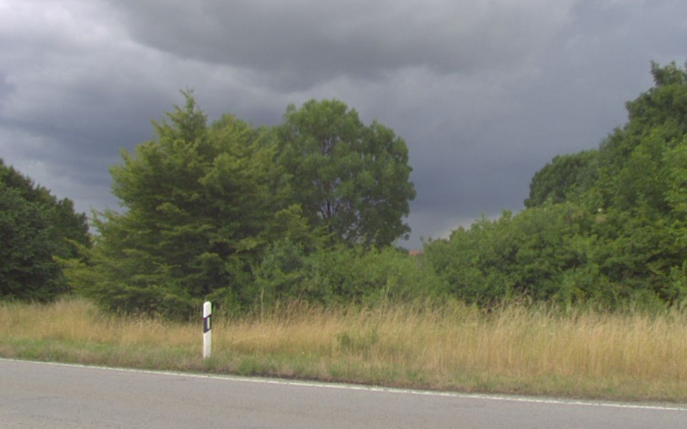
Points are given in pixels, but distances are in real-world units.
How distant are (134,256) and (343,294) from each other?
605cm

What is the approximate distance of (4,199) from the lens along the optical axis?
35.1 meters

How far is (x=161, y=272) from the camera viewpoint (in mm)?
20279

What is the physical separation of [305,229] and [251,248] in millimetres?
2578

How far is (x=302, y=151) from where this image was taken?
96.5 ft

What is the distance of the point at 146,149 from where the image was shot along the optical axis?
19.0 m

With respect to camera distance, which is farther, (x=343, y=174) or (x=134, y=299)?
(x=343, y=174)

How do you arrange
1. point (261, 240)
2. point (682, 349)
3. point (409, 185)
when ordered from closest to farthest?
point (682, 349) < point (261, 240) < point (409, 185)

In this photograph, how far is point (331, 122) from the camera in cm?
2685

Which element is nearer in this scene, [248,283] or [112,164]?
[248,283]

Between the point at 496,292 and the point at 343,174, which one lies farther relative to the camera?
the point at 343,174

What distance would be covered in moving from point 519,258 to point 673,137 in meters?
8.75

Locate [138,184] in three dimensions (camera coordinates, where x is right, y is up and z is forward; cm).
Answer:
(-571, 80, 1964)

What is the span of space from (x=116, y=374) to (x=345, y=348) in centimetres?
406

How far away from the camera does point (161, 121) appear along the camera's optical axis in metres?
21.2

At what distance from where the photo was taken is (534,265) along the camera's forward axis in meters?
21.0

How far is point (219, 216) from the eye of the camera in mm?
21178

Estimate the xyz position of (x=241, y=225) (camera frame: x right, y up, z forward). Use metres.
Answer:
(-3.01, -0.32, 20.70)

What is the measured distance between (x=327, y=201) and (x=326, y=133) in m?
2.47

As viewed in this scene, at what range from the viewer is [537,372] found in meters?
11.0

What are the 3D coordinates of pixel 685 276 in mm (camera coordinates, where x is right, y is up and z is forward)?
(9956, -1759, 20662)

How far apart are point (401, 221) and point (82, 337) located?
15.3 m

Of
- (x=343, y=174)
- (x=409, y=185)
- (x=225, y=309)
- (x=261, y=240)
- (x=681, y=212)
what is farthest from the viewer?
(x=409, y=185)
